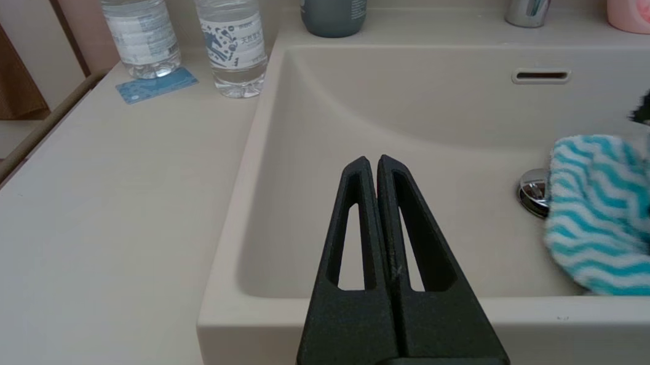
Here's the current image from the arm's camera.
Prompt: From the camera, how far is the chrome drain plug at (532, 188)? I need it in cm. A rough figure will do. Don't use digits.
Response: forty-one centimetres

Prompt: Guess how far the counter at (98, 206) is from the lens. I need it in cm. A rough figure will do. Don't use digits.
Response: thirty-three centimetres

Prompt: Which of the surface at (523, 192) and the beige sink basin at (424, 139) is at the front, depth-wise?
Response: the surface at (523, 192)

